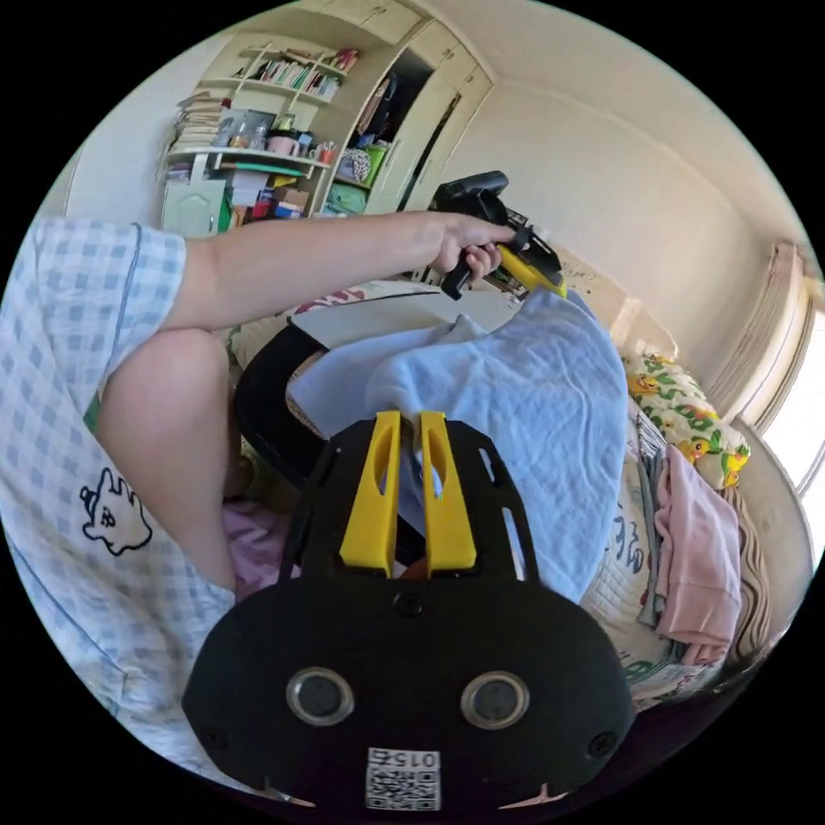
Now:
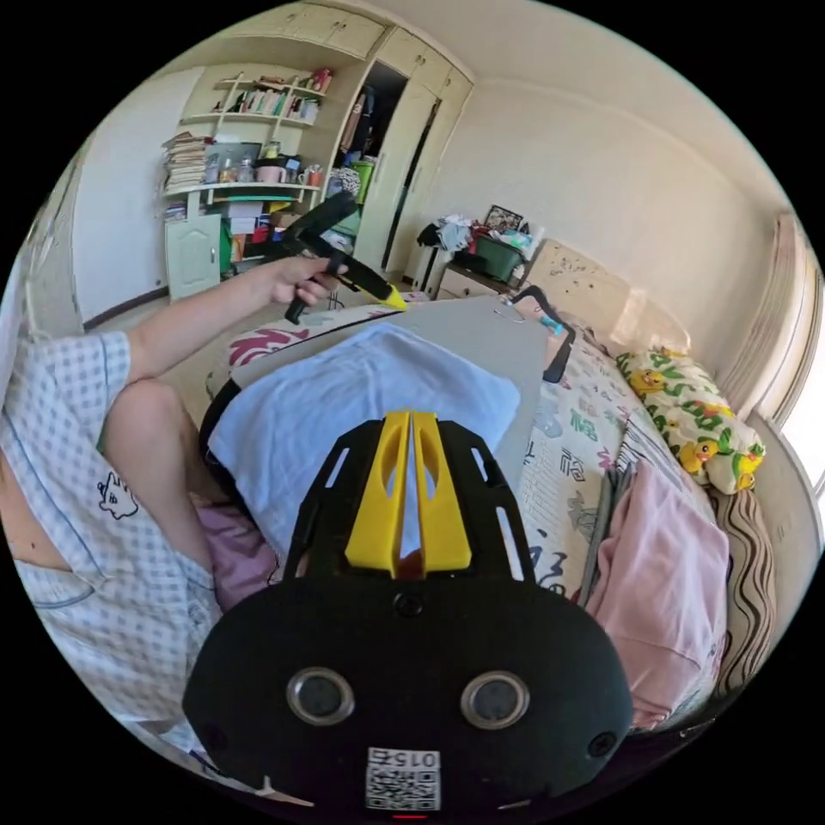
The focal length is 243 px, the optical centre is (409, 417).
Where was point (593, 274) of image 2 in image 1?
[591, 281]
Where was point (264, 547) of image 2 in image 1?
hidden
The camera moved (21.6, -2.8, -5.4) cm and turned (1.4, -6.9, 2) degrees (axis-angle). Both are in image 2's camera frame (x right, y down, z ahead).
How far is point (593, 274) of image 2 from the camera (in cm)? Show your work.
In image 1: (591, 281)
Lens distortion: too large to triangulate
Estimated depth ≈ 160.8 cm
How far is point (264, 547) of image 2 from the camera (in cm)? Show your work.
In image 1: hidden, so can't triangulate
Estimated depth ≈ 43.3 cm
